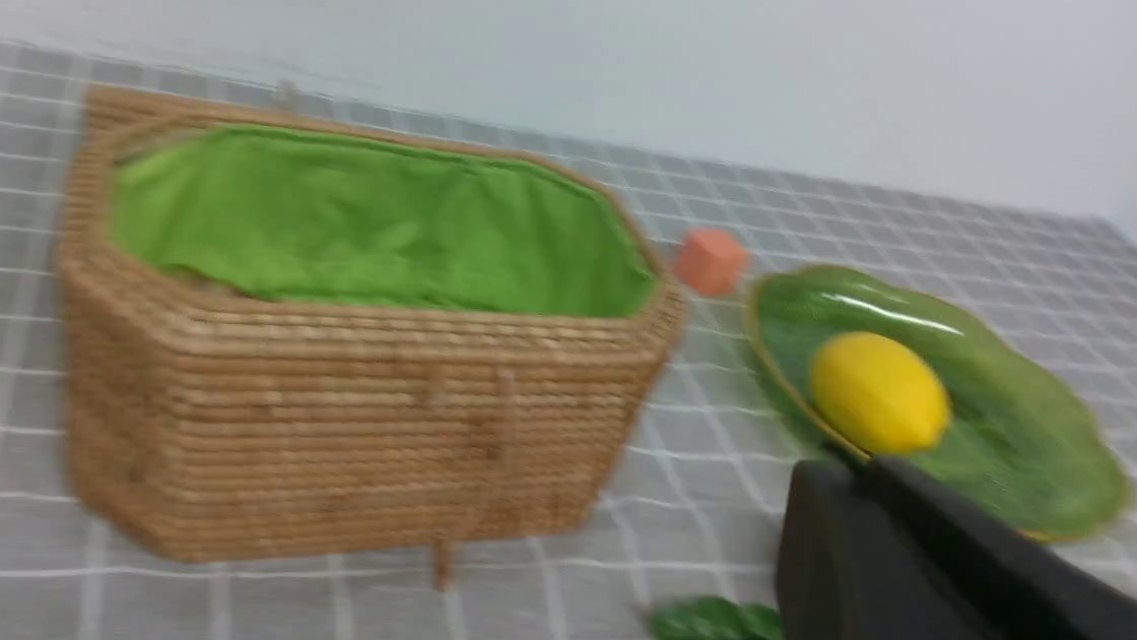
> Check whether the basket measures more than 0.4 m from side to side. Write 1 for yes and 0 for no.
0
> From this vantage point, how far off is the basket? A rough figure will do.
approx. 0.37 m
